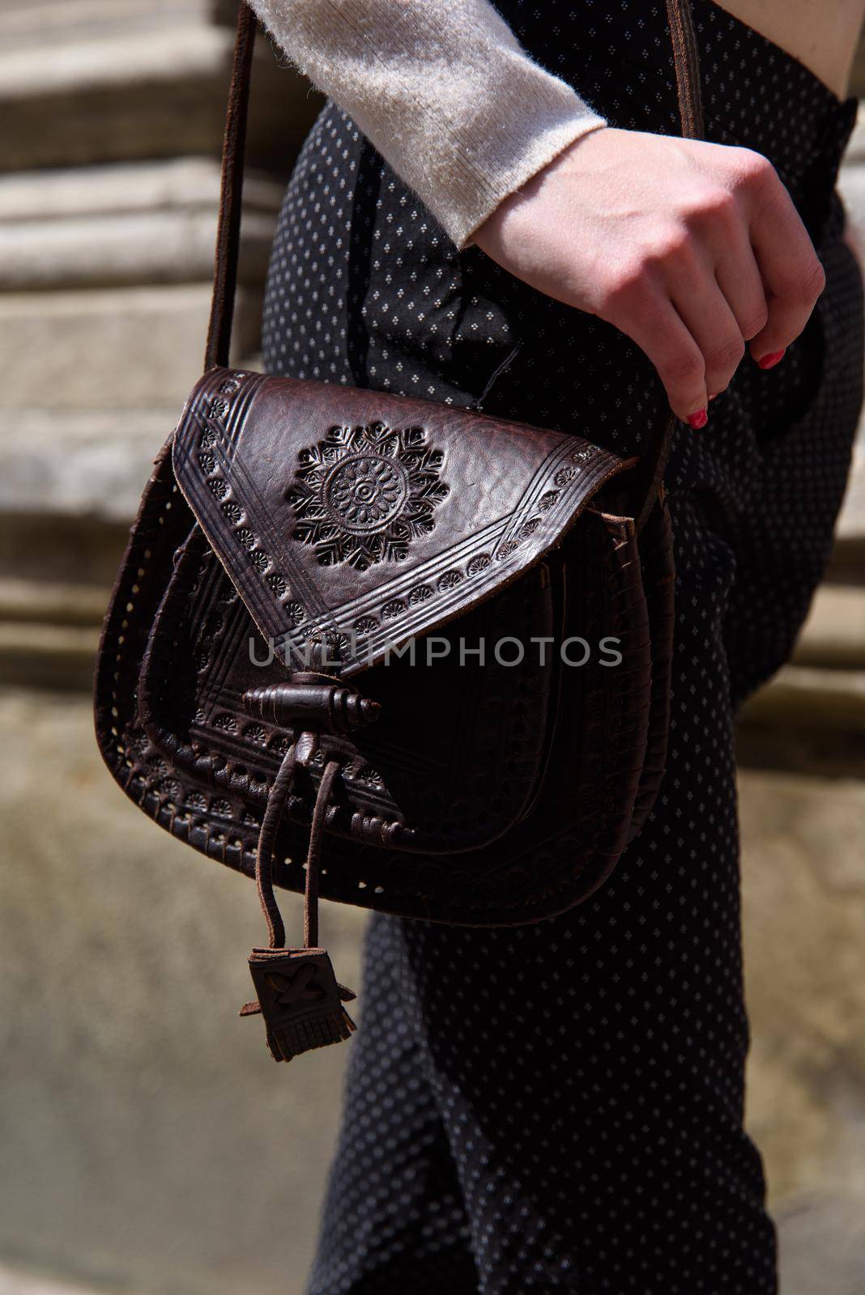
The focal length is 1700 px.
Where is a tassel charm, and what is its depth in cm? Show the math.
Location: (298, 1000)
Edge pixels: (270, 949), (322, 1046)
Apparent size = √((322 - 270)² + (1046 - 949)²) = 110 px
Physical size ≈ 4.0 cm
Depth = focal length · physical size / apparent size = 1700 · 4.0 / 110 = 61.8 cm
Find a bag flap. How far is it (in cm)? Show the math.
Location: (368, 509)
Edge pixels: (181, 490), (574, 517)
Apparent size = √((574 - 181)² + (517 - 490)²) = 394 px
Physical size ≈ 14.8 cm
Depth = focal length · physical size / apparent size = 1700 · 14.8 / 394 = 63.9 cm
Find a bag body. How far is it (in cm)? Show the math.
Location: (399, 641)
Edge pixels: (138, 517), (659, 777)
Apparent size = √((659 - 138)² + (777 - 517)²) = 582 px
Physical size ≈ 21.6 cm
Depth = focal length · physical size / apparent size = 1700 · 21.6 / 582 = 63.1 cm
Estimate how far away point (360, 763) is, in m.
0.638
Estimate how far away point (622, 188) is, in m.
0.570
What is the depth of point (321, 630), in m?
0.637
